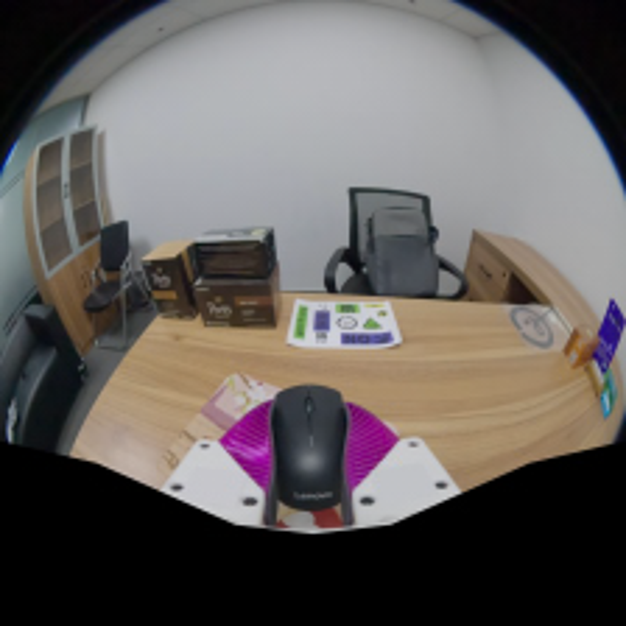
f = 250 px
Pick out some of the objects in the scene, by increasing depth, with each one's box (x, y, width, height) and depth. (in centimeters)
1. brown cardboard box: [143, 240, 55, 79], 40.5 cm
2. brown cardboard box: [193, 265, 86, 62], 42.0 cm
3. white sticker sheet: [288, 299, 114, 50], 45.6 cm
4. purple sign: [313, 310, 17, 23], 47.7 cm
5. wooden cabinet: [464, 232, 81, 73], 93.0 cm
6. gray backpack: [366, 207, 73, 92], 99.3 cm
7. black office chair: [324, 187, 143, 112], 107.8 cm
8. black chair: [324, 187, 143, 112], 108.8 cm
9. black office chair: [84, 221, 64, 128], 135.0 cm

